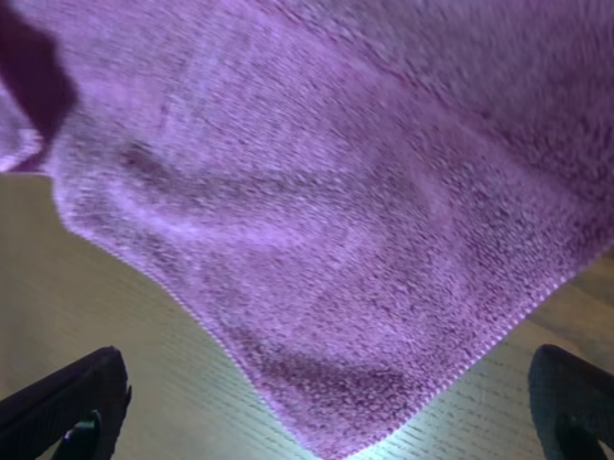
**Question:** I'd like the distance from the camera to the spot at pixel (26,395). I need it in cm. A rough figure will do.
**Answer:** Approximately 8 cm.

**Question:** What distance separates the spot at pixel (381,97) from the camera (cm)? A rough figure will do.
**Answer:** 15 cm from the camera.

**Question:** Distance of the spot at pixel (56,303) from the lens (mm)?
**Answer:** Its depth is about 254 mm.

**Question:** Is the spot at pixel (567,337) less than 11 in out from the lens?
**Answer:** yes

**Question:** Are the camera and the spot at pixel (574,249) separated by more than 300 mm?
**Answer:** no

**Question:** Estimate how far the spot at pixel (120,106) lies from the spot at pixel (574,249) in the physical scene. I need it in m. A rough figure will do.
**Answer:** Looks like 0.21 m.

